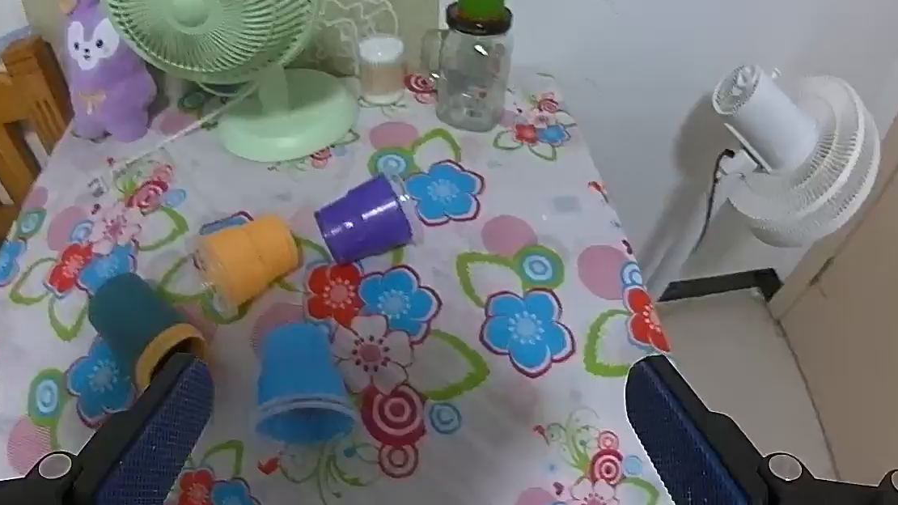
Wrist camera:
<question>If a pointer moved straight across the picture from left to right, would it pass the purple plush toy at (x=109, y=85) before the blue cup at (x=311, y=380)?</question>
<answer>Yes.</answer>
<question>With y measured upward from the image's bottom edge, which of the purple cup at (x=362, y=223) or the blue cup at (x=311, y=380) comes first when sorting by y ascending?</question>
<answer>The blue cup.</answer>
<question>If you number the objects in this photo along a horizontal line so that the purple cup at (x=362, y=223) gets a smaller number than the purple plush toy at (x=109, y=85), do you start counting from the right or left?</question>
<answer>Right.</answer>
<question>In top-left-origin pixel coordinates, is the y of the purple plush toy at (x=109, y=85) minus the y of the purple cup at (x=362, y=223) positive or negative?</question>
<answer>Negative.</answer>
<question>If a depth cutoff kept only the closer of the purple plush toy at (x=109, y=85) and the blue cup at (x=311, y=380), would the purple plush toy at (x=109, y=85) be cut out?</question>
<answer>Yes.</answer>
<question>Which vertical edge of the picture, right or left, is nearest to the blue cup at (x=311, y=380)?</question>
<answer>Left.</answer>
